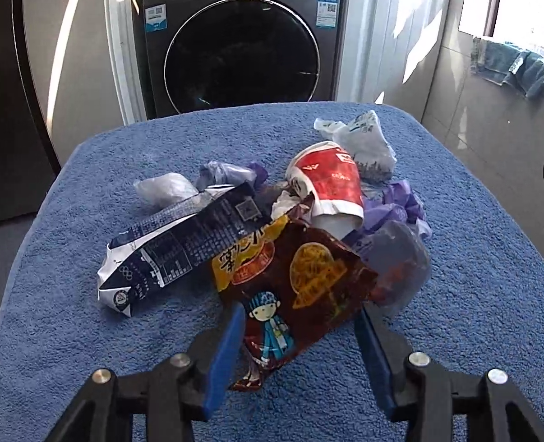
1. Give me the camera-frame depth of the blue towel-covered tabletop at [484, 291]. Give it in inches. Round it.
7
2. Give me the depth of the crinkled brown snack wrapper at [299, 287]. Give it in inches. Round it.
5
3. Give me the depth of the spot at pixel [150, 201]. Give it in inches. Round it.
10
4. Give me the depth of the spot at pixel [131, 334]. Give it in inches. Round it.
7
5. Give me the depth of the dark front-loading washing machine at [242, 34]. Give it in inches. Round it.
26
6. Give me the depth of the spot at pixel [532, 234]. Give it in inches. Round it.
20
